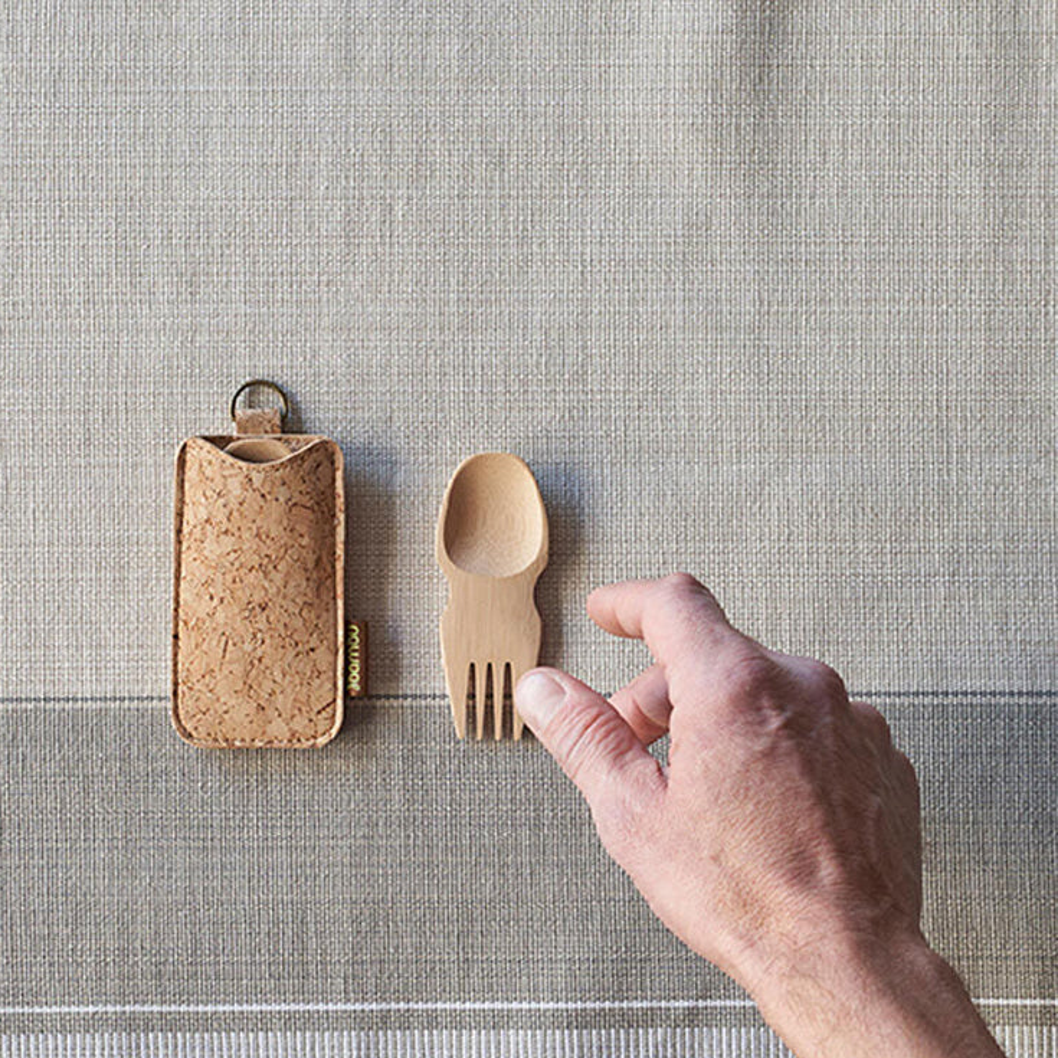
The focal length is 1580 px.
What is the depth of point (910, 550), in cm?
54.2
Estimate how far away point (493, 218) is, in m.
0.54
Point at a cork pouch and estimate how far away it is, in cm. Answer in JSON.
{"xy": [258, 589], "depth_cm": 52.3}
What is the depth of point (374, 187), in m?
0.54
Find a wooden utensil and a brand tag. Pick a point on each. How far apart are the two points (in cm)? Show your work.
Wooden utensil: at (490, 583), depth ~ 53.3 cm
Brand tag: at (356, 657), depth ~ 53.2 cm
Offset across the image ~ 5.1 cm
Depth offset = 53.3 - 53.2 = 0.1 cm
Distance = sqrt(offset across the image**2 + depth offset**2) = sqrt(5.1**2 + 0.1**2) = 5.1 cm
